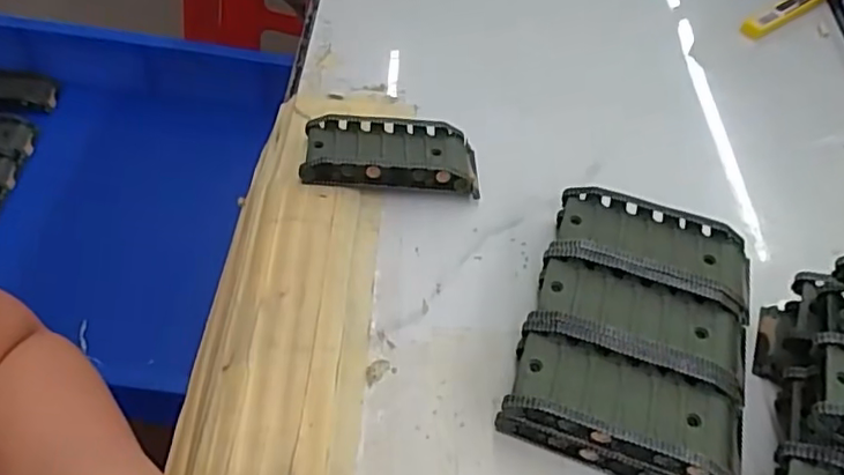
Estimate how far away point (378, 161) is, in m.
0.36
